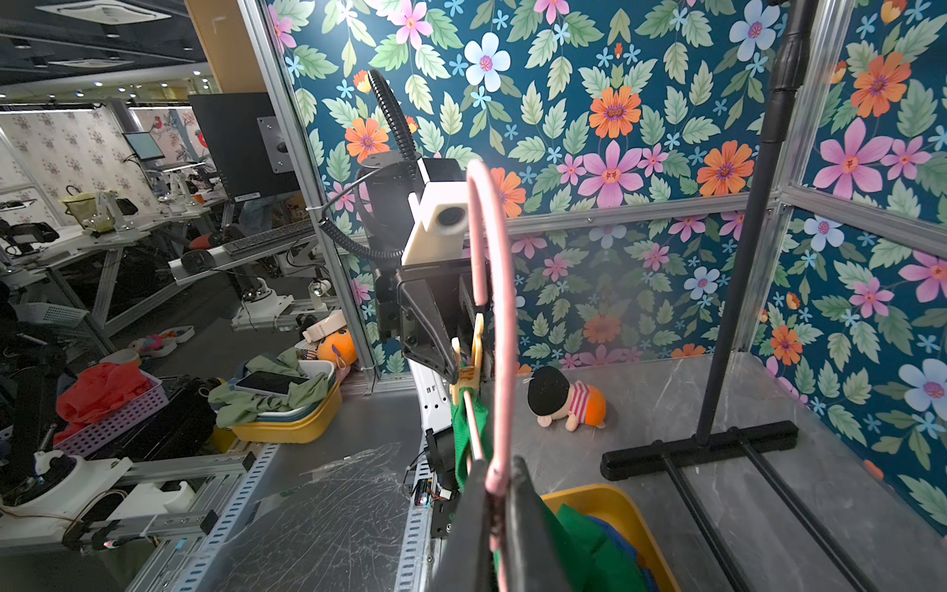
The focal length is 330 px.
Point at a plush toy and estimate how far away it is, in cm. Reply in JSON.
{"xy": [560, 399], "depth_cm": 74.2}
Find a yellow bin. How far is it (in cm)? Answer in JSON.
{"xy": [291, 432], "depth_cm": 75.7}
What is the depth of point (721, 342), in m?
0.524
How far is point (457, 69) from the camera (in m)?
0.645
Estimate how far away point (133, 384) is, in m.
1.155
